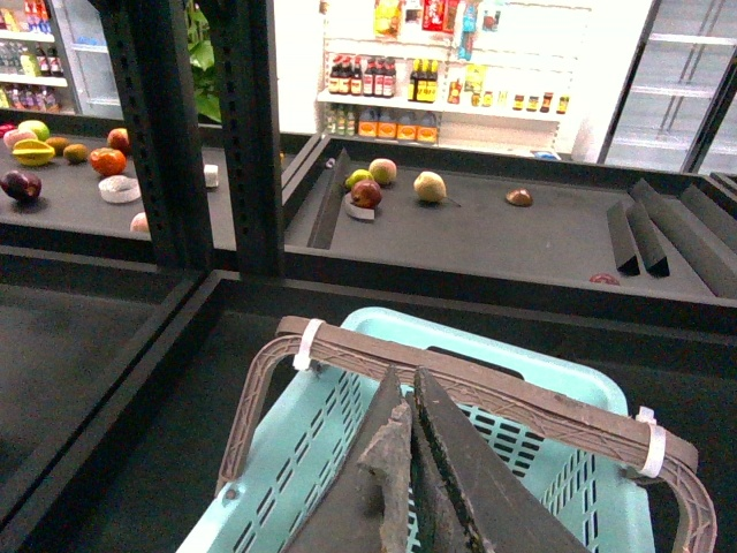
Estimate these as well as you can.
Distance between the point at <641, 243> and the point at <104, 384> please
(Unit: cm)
~112.7 cm
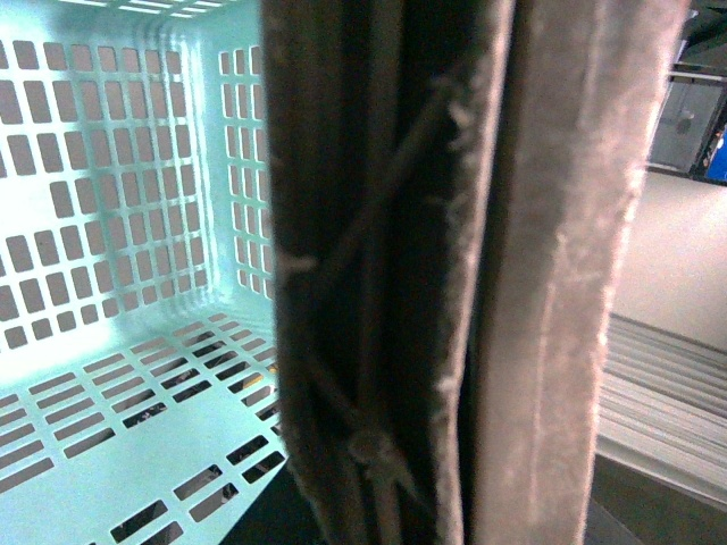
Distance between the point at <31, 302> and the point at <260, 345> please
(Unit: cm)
~14.1 cm
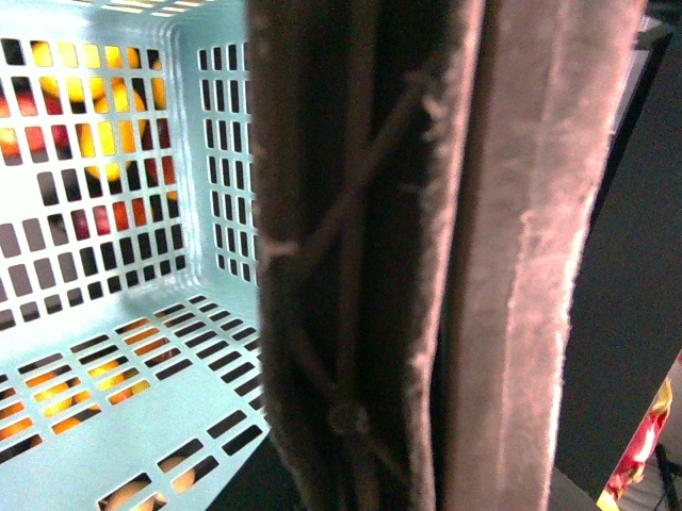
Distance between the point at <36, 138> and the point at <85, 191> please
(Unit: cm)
~4.1 cm
